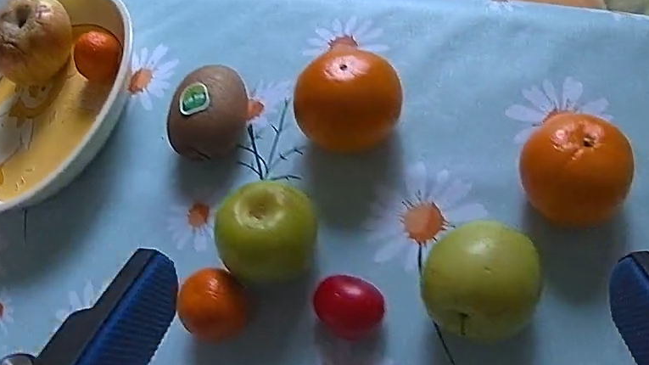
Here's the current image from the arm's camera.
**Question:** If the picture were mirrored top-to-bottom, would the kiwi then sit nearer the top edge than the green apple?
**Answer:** no

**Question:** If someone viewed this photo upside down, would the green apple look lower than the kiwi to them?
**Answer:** no

